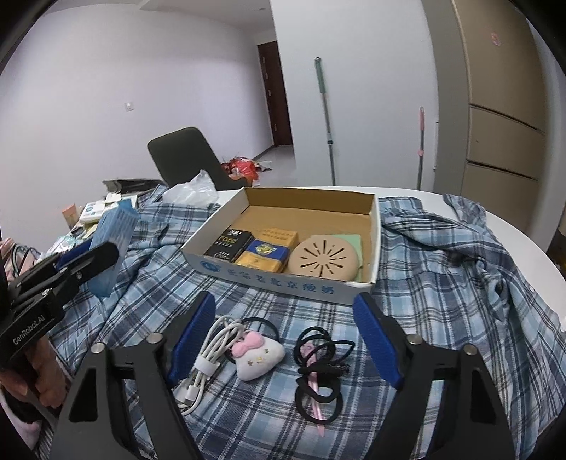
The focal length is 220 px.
Operator: I want to know how far the surface at <231, 143> is from the camera.
Robot: About 2813 millimeters
Operator: I want the one farther from the camera, the surface at <357, 377> or the surface at <454, 303>.
Robot: The surface at <454, 303>
Operator: Quick one: the surface at <98, 288> or the surface at <278, 122>, which is farther out from the camera?
Robot: The surface at <278, 122>
Operator: For this photo, is the surface at <216, 146> or the surface at <357, 406> closer to the camera?
Robot: The surface at <357, 406>
Operator: Estimate how far the surface at <357, 406> lies from the surface at <454, 303> in the physical scene.
Robot: About 156 millimeters
